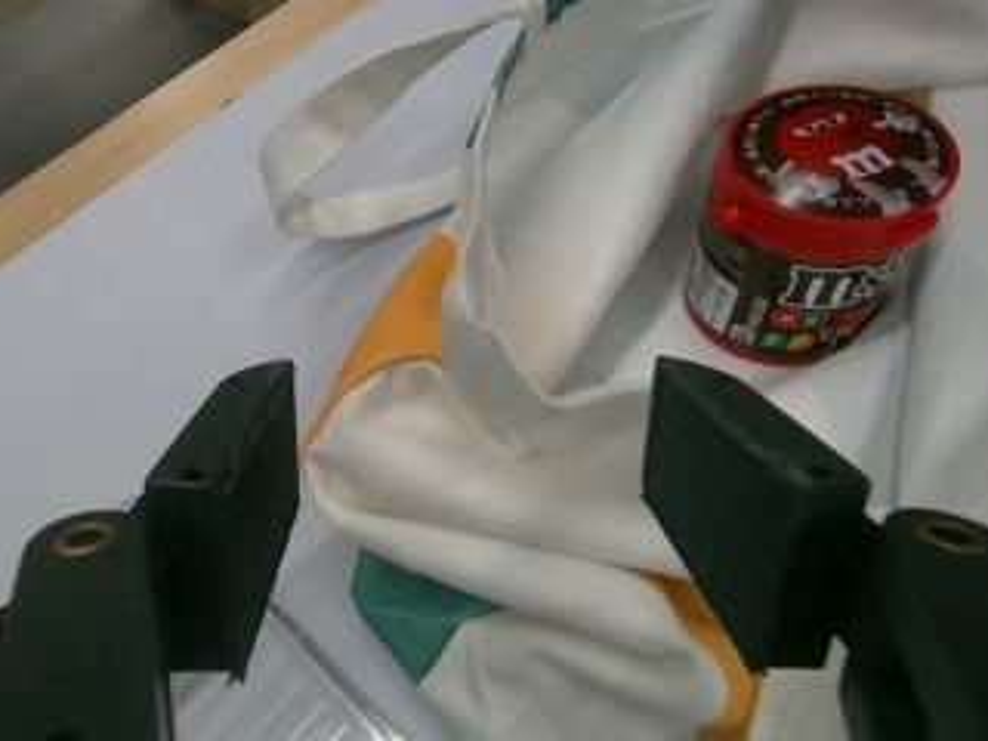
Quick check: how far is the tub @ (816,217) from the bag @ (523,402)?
102 mm or so.
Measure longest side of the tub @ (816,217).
I'd put the tub @ (816,217) at 91 mm.
